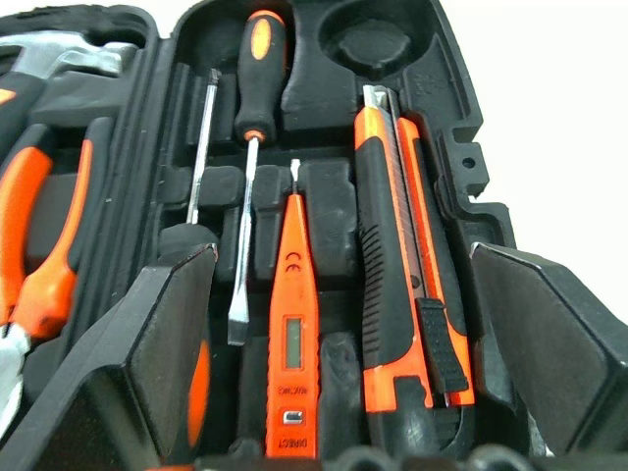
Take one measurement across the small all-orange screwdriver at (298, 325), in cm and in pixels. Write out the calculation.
Physical size ≈ 1.7 cm
Endpoints: (269, 324), (319, 326)
Size in pixels = sqrt((319 - 269)^2 + (326 - 324)^2) = 50 px
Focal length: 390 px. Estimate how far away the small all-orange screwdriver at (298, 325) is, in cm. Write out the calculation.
Distance = focal length * physical size / size in pixels = 390 * 1.7 / 50 = 13.3 cm
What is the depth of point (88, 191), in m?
0.157
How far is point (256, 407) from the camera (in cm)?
12.5
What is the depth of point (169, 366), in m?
0.071
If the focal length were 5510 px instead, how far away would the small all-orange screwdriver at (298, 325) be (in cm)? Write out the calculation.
Distance = focal length * physical size / size in pixels = 5510 * 1.7 / 50 = 187.3 cm
